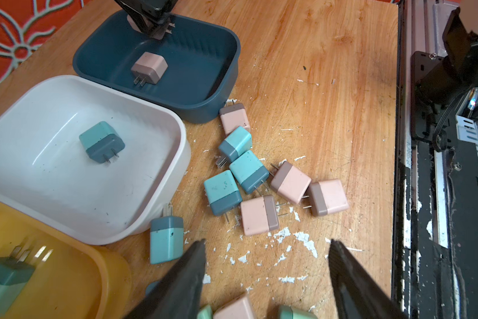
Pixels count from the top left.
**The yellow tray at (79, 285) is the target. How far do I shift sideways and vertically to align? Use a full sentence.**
Centering the claw on the yellow tray at (79, 285) means moving it 22 cm left and 17 cm down.

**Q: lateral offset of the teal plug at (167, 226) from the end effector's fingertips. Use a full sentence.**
Lining my fingers up with the teal plug at (167, 226) takes a sideways move of 11 cm left.

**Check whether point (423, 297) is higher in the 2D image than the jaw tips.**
No.

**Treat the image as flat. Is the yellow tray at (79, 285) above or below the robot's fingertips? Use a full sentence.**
The yellow tray at (79, 285) appears below the robot's fingertips in the image.

